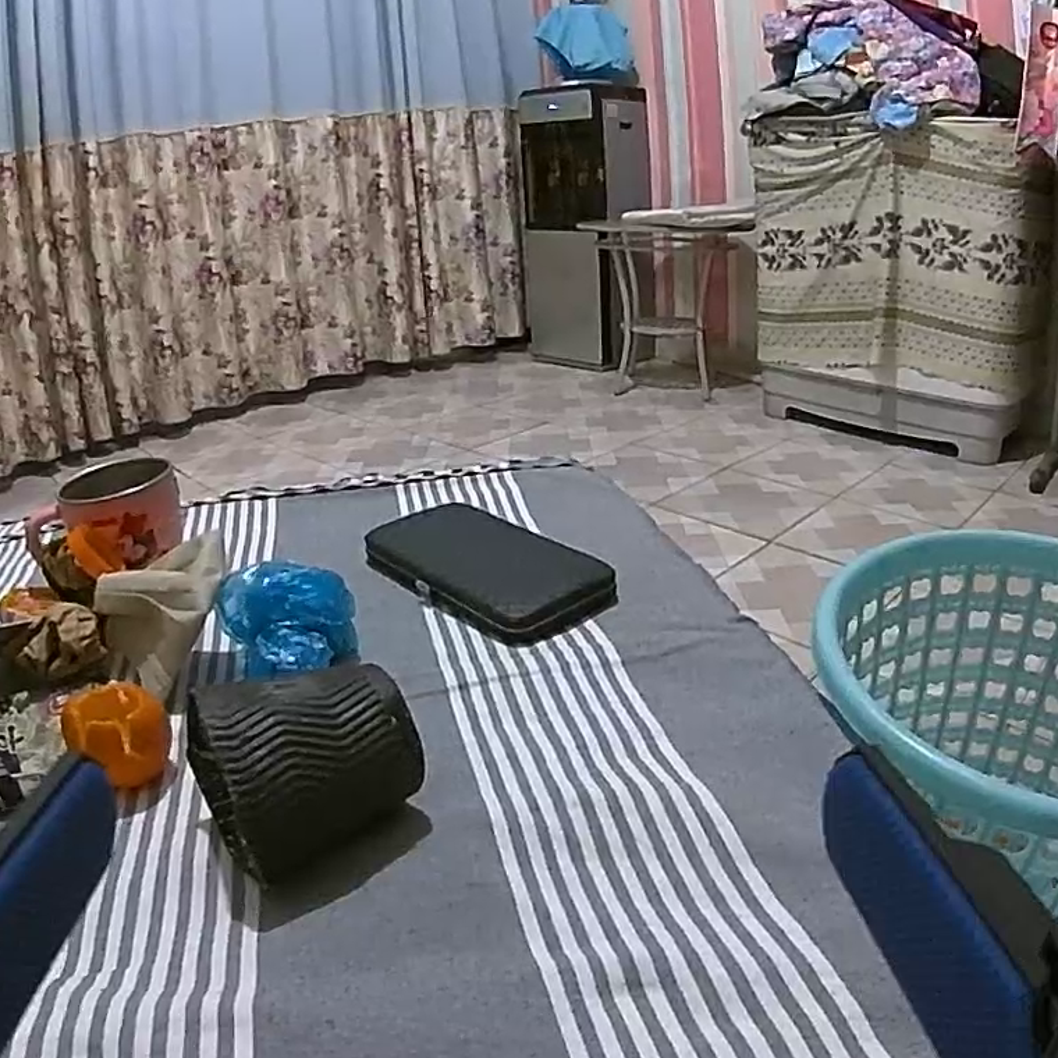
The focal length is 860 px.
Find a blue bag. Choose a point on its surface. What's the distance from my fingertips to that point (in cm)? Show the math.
Where the fingertips would meet: at (472, 738), depth ≈ 12.9 cm
Blue bag: at (288, 616), depth ≈ 40.8 cm
Ahead = object depth − fingertip depth = 40.8 − 12.9 = 27.9 cm
Right of the fingertips ≈ -8.7 cm
Down from the fingertips ≈ 1.9 cm
Distance = √(ahead² + right² + down²) = √(27.9² + (-8.7)² + 1.9²) = 29.3 cm
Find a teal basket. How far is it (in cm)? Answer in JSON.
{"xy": [1039, 815], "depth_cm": 24.5}
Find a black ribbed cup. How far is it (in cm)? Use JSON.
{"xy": [311, 751], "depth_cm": 28.0}
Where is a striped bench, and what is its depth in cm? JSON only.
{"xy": [602, 980], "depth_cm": 23.0}
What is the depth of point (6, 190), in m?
2.065
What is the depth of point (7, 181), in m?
2.060
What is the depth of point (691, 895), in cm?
26.2
